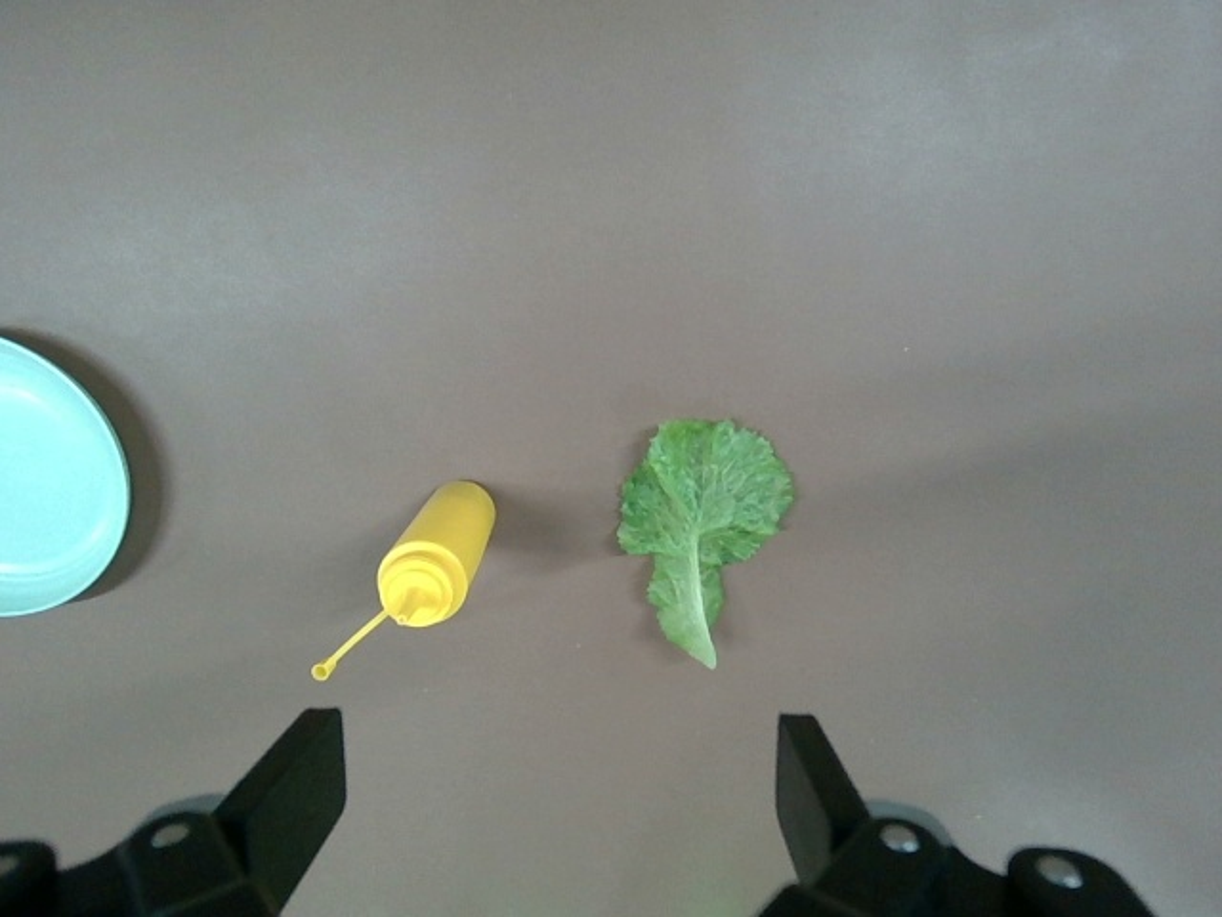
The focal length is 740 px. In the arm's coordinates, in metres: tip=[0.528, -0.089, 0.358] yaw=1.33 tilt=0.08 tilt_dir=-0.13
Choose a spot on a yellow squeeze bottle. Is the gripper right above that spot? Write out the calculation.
Yellow squeeze bottle: pixel (426, 574)
Going straight down, the gripper lands at: (589, 444)
Offset right in the picture ≈ -0.081 m
Offset up in the picture ≈ -0.037 m
Picture right, in the arm's axes = (cos(yaw), sin(yaw)) = (cos(1.33), sin(1.33)) = (0.238, 0.971)
Picture up, in the arm's axes = (-sin(yaw), cos(yaw)) = (-0.971, 0.238)
Move = offset right × picture right + offset up × picture up = -0.081 × (0.238, 0.971) + (-0.037) × (-0.971, 0.238) = (0.017, -0.087) m
Goal = tip + move = (0.528, -0.089) + (0.017, -0.087) = (0.545, -0.176) m
Length of the move = √(0.017² + (-0.087)²) = 0.089 m
Lined up (within 0.02 m)? 0.089 ≥ 0.02, so no
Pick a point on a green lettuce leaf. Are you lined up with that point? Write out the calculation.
Green lettuce leaf: pixel (711, 491)
Going straight down, the gripper lands at: (589, 444)
Offset right in the picture ≈ 0.083 m
Offset up in the picture ≈ -0.030 m
Picture right, in the arm's axes = (cos(yaw), sin(yaw)) = (cos(1.33), sin(1.33)) = (0.238, 0.971)
Picture up, in the arm's axes = (-sin(yaw), cos(yaw)) = (-0.971, 0.238)
Move = offset right × picture right + offset up × picture up = 0.083 × (0.238, 0.971) + (-0.030) × (-0.971, 0.238) = (0.049, 0.073) m
Goal = tip + move = (0.528, -0.089) + (0.049, 0.073) = (0.577, -0.016) m
Length of the move = √(0.049² + 0.073²) = 0.088 m
Lined up (within 0.02 m)? 0.088 ≥ 0.02, so no
